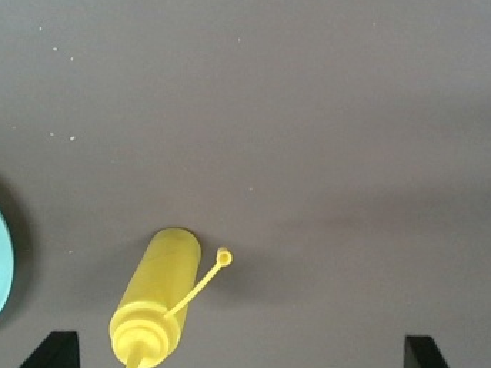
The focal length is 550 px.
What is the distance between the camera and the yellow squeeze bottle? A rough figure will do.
Roughly 36 cm.
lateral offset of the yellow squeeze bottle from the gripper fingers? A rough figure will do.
Left: 8 cm.
